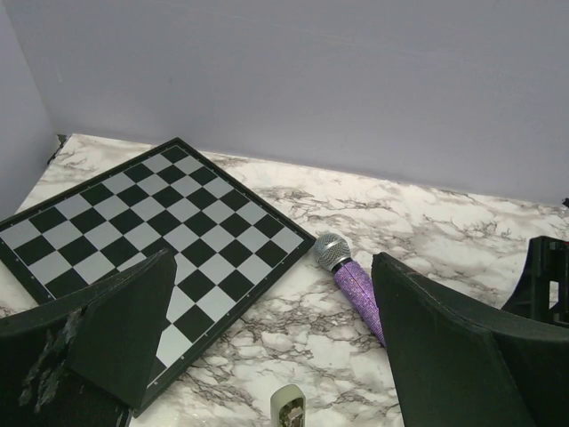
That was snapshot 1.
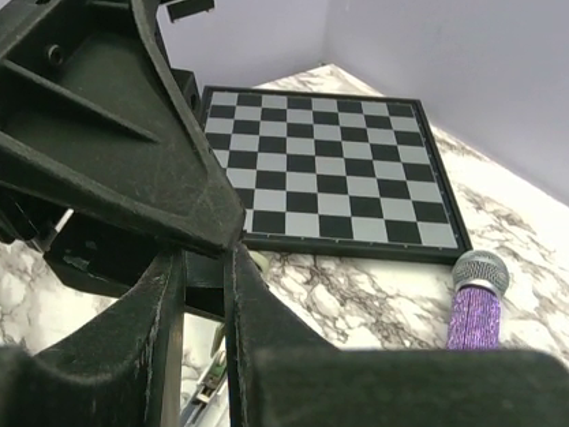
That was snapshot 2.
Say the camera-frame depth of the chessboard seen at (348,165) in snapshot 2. The chessboard seen at (348,165) in snapshot 2 is at a depth of 26.2 inches.
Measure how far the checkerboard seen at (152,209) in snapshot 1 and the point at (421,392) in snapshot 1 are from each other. The actual distance between the checkerboard seen at (152,209) in snapshot 1 and the point at (421,392) in snapshot 1 is close to 18.8 inches.
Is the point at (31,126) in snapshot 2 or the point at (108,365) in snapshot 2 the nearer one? Looking at the point at (31,126) in snapshot 2 and the point at (108,365) in snapshot 2, what sits nearer the lens is the point at (108,365) in snapshot 2.
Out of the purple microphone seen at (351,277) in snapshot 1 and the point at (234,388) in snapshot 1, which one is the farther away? In terms of distance to the camera, between the purple microphone seen at (351,277) in snapshot 1 and the point at (234,388) in snapshot 1 the larger belongs to the purple microphone seen at (351,277) in snapshot 1.
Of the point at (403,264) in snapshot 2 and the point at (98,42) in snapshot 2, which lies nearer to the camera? Checking the point at (403,264) in snapshot 2 against the point at (98,42) in snapshot 2, the one with less depth is the point at (98,42) in snapshot 2.
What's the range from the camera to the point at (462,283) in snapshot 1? Relative to the camera, the point at (462,283) in snapshot 1 sits at a depth of 21.4 inches.
